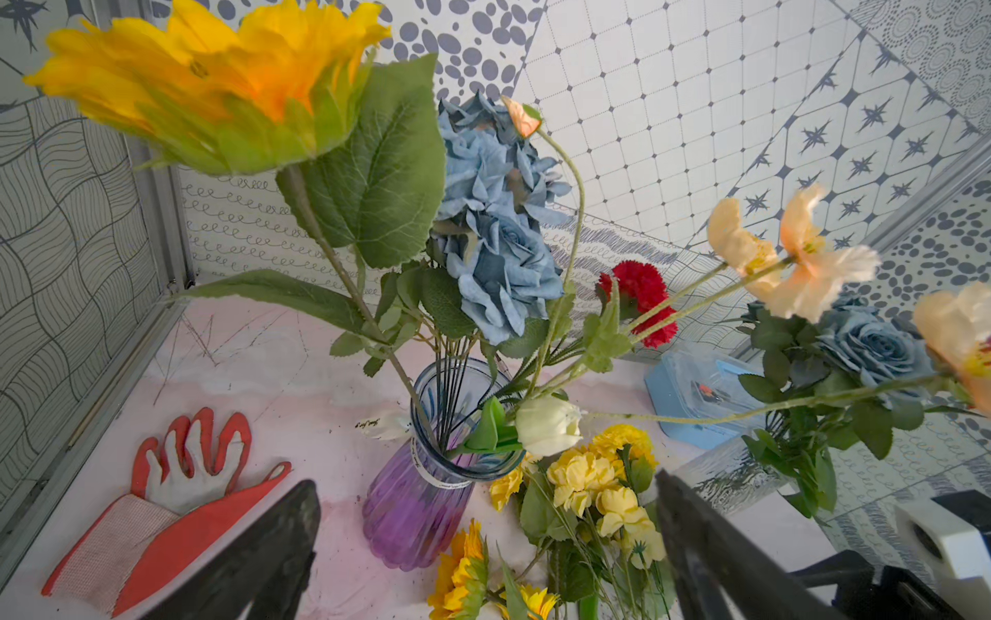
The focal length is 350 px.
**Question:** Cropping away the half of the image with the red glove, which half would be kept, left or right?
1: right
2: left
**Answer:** 1

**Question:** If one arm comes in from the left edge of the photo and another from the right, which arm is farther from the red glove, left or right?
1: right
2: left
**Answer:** 1

